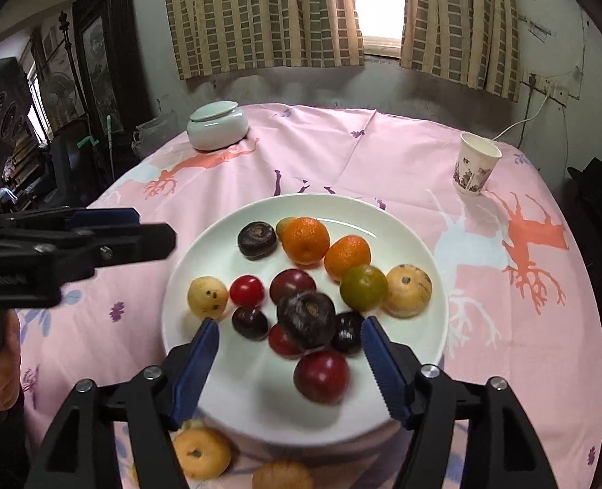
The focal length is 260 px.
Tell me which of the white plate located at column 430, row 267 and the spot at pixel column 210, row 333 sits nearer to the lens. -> spot at pixel column 210, row 333
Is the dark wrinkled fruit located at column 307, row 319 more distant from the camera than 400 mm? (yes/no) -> No.
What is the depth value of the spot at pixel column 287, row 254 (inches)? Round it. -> 10
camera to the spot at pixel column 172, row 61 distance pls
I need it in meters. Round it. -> 1.03
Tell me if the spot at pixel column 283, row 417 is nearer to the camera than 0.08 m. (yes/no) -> No.
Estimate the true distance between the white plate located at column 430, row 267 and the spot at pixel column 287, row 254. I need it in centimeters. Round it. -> 14
